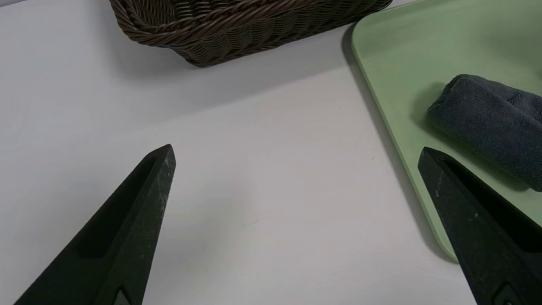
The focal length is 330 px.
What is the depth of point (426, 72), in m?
0.339
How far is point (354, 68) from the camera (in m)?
0.349
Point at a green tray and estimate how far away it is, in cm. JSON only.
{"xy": [493, 30], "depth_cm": 34.9}
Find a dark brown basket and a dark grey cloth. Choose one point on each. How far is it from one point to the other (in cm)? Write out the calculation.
Dark brown basket: at (219, 20), depth ≈ 25.3 cm
Dark grey cloth: at (507, 122), depth ≈ 26.6 cm
Difference across the image ≈ 24.5 cm
Depth difference = 26.6 - 25.3 = 1.3 cm
Total distance = √(difference across the image² + depth difference²) = √(24.5² + 1.3²) = 24.5 cm
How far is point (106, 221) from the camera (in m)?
0.084
